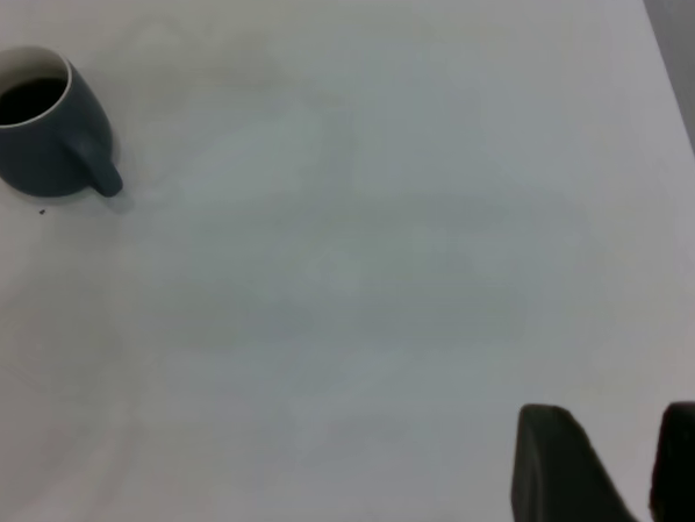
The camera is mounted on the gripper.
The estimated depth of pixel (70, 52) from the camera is 63 centimeters.
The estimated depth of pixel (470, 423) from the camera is 48 centimeters.
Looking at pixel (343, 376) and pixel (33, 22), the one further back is pixel (33, 22).
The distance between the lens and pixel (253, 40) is 64 centimeters.
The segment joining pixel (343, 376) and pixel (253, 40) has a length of 33 centimeters.
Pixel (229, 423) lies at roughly 48 centimeters from the camera.
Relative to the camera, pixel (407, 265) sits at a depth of 54 centimeters.
